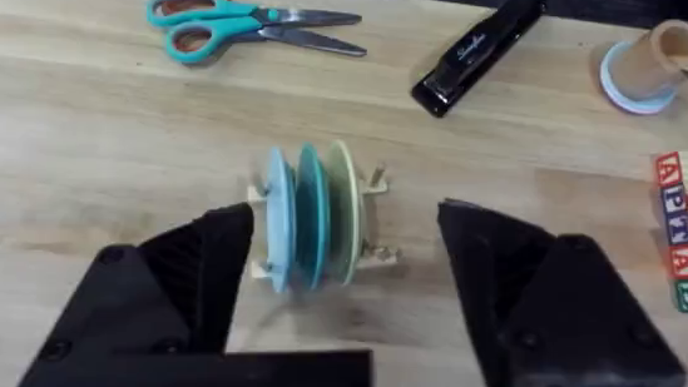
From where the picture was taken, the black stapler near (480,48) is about 41.5 centimeters away.
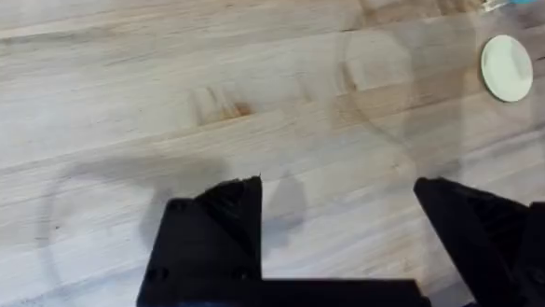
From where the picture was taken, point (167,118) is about 41.0 centimeters away.
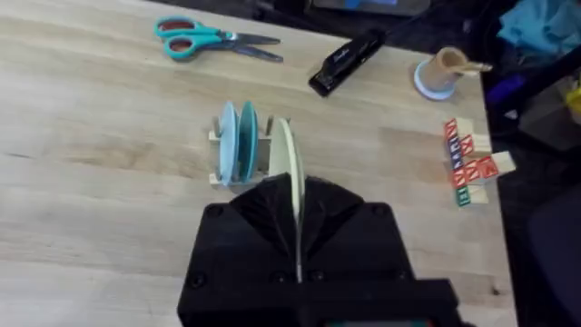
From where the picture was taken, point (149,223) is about 45.4 centimeters away.
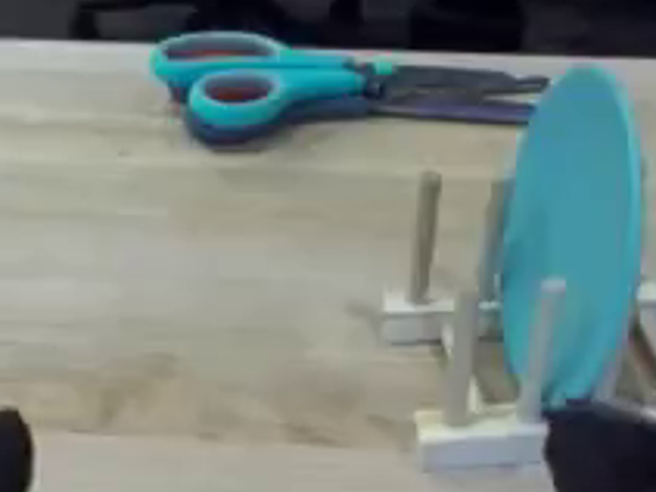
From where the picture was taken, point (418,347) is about 44.3 centimeters away.
